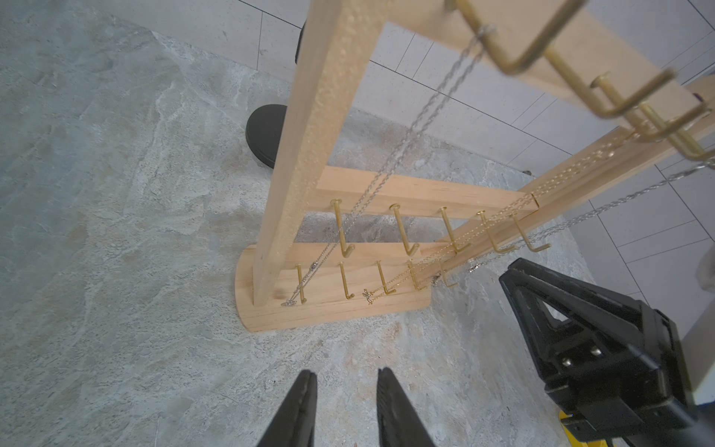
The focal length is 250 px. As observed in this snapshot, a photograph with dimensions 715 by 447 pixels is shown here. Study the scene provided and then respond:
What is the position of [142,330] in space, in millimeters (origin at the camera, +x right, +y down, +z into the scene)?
(-175, 77, 212)

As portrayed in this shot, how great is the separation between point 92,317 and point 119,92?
0.819 feet

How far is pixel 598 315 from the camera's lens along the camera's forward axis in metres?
0.177

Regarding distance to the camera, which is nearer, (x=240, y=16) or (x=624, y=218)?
(x=240, y=16)

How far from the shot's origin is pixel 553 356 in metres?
0.196

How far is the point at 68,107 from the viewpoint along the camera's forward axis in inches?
10.50

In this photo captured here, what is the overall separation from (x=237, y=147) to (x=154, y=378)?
9.92 inches

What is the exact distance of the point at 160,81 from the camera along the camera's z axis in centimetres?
32.6

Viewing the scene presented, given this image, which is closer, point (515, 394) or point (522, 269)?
point (522, 269)

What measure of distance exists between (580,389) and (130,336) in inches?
13.86

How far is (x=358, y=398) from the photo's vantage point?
256 mm

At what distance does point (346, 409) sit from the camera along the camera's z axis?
0.812 ft

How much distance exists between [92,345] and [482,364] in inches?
16.28

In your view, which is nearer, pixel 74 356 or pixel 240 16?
pixel 74 356

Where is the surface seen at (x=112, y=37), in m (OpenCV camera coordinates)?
(-0.307, -0.242, 0.327)

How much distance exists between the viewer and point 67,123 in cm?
26.0

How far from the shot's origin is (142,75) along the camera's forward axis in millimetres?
320
